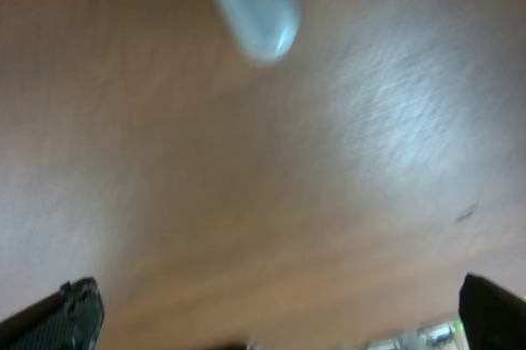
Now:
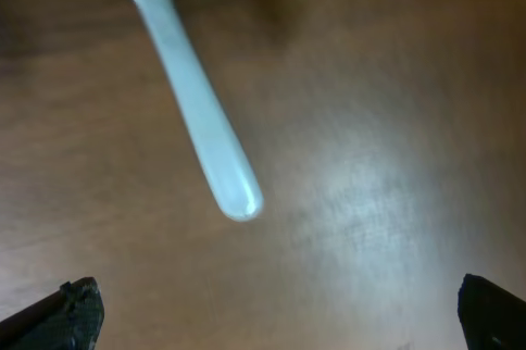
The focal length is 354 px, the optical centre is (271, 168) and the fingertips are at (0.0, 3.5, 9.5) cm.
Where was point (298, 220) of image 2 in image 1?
[341, 55]
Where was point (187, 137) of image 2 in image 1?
out of view
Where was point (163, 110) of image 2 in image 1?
out of view
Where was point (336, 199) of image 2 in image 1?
[385, 27]
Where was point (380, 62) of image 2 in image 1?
out of view
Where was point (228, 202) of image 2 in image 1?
[255, 43]
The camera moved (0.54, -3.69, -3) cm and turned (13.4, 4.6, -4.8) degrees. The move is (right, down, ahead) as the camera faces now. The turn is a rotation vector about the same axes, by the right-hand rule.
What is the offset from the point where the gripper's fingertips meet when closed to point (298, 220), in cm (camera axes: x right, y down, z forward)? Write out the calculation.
In image 1: (341, 55)
Lens distortion: small
Corrected for the turn = (341, 55) rotated by (-13.4, -4.6, 4.8) degrees = (315, 147)
Shift in y = 147 - 220 = -73 px
Pixels from centre = 147 - 168 = -21 px
Depth = (focal length * move down - pixels from centre * move ahead) / shift = (354 * (-3.69) - (-21) * (-3)) / (-73) = (-1306.26 - 63) / (-73) = -1369.26 / (-73) = 18.8 cm
Right of the camera = (x - centre x) * depth / focal length = (298 - 271) * 18.8 / 354 = 1.4 cm
Down from the camera = (y - centre y) * depth / focal length = (220 - 168) * 18.8 / 354 = 2.8 cm
From the fingertips = (right, down, depth) - fingertips = (1.4, 2.8, 18.8) - (0.0, 3.5, 9.5) = (1.4, -0.7, 9.3) cm
If I closed now, would that point be between the fingertips? no
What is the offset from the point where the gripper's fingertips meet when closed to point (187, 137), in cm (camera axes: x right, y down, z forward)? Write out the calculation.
In image 1: out of view, so can't triangulate
Depth: about 15.8 cm
Right of the camera = (x - centre x) * depth / focal length = (187 - 271) * 15.8 / 354 = -3.7 cm
Down from the camera = (y - centre y) * depth / focal length = (137 - 168) * 15.8 / 354 = -1.4 cm
From the fingertips = (right, down, depth) - fingertips = (-3.7, -1.4, 15.8) - (0.0, 3.5, 9.5) = (-3.7, -4.9, 6.3) cm
If I closed now, would that point be between the fingertips? no
